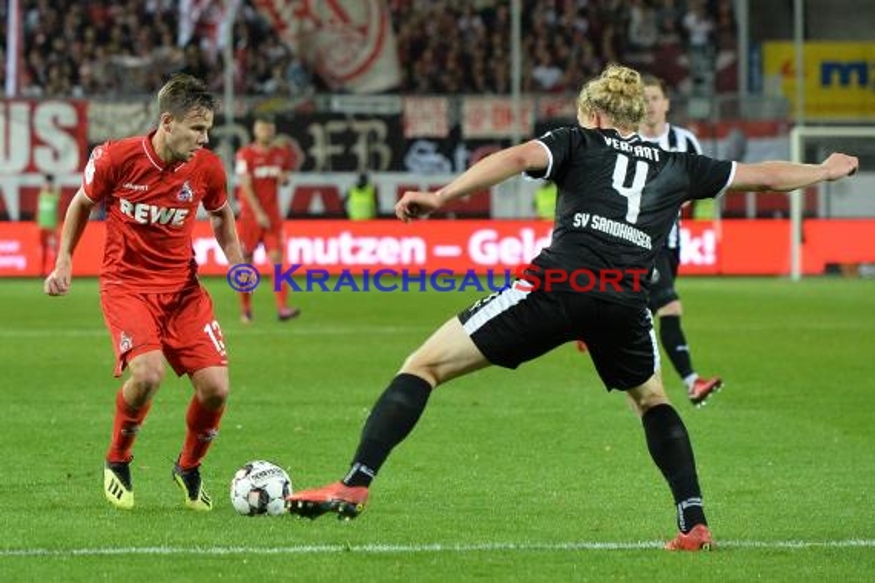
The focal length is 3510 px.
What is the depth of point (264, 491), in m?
15.758
